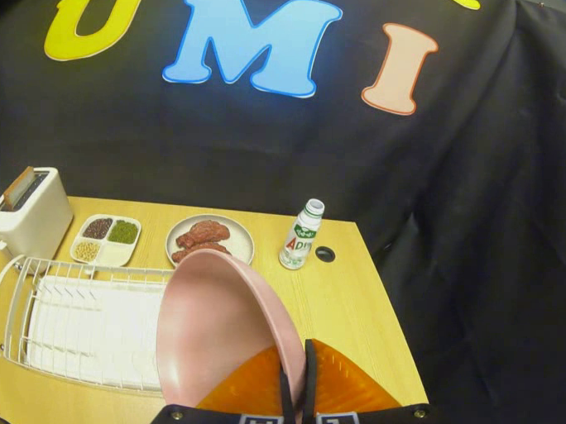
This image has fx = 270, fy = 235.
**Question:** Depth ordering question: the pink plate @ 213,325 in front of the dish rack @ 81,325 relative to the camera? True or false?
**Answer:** true

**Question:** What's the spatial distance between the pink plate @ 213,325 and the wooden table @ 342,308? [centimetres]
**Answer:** 42.4

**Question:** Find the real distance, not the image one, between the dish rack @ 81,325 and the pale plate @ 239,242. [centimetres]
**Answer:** 43.0

